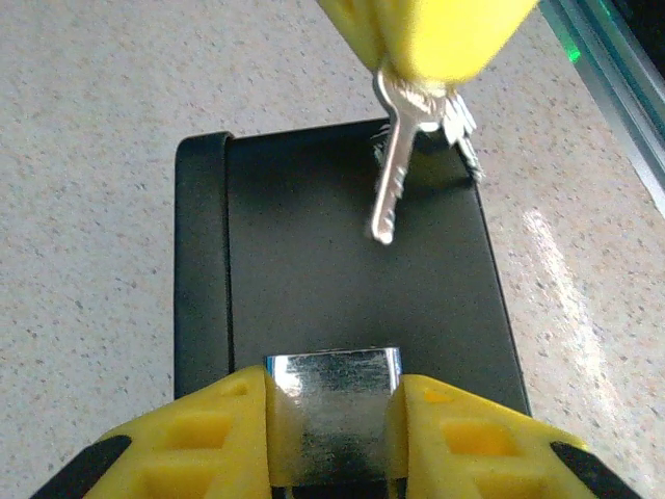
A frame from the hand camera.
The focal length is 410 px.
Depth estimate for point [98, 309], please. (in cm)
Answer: The range from the camera to point [98, 309] is 29.7 centimeters.
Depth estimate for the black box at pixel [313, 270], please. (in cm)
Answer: The range from the camera to the black box at pixel [313, 270] is 10.9 centimeters.
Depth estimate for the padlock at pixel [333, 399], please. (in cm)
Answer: The range from the camera to the padlock at pixel [333, 399] is 8.2 centimeters.
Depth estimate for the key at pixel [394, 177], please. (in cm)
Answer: The range from the camera to the key at pixel [394, 177] is 6.3 centimeters.
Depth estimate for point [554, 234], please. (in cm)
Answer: The range from the camera to point [554, 234] is 27.9 centimeters.
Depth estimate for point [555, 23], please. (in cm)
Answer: The range from the camera to point [555, 23] is 33.8 centimeters.
